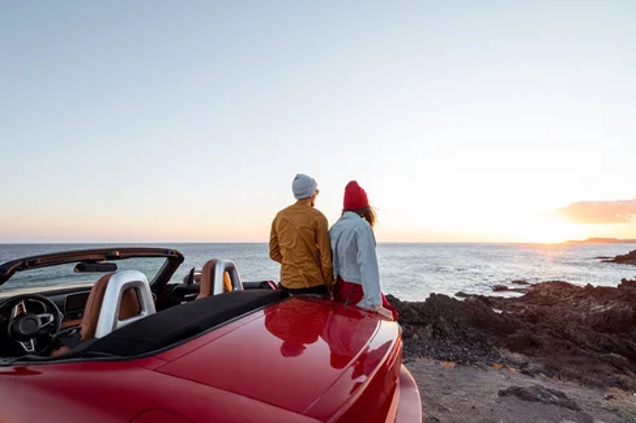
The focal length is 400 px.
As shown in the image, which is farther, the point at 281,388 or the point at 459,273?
the point at 459,273

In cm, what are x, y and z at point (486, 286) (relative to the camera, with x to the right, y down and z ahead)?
(1103, 494, 2667)

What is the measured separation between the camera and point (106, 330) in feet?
6.44

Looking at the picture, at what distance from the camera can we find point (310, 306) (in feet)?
7.51

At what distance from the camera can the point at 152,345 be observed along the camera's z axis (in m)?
1.44

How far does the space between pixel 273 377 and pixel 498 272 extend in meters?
42.5

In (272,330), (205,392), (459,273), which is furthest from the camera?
(459,273)

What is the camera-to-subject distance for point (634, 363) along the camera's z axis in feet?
22.6

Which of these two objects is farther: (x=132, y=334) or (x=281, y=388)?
(x=132, y=334)

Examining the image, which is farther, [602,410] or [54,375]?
[602,410]

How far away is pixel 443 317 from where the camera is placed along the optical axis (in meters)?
8.00

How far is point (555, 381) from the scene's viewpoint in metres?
5.49

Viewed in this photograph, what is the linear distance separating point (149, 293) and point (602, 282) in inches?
1354

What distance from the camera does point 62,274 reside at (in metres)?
28.8

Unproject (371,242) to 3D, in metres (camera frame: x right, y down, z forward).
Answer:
(0.49, 0.29, 3.72)

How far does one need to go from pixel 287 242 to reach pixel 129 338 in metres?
2.47

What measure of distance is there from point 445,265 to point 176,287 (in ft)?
153

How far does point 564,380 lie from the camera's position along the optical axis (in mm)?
5615

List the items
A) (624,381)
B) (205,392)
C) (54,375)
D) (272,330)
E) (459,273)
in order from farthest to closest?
(459,273) > (624,381) > (272,330) > (54,375) > (205,392)

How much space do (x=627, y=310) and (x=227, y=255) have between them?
218 ft

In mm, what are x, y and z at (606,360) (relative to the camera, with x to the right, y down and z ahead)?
(4550, 2362, 6542)

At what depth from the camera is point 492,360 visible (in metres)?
6.21

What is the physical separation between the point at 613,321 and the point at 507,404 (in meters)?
6.46
